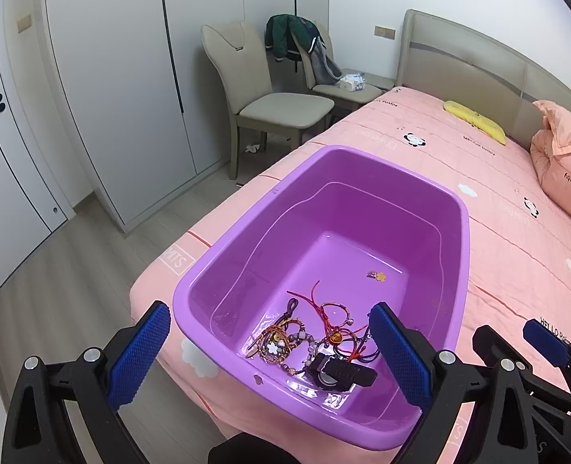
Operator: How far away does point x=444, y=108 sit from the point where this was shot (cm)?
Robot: around 119.6 centimeters
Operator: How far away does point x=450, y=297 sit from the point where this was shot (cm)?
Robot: around 22.2 centimeters
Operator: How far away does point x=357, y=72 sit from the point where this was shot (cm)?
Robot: around 167.4 centimeters
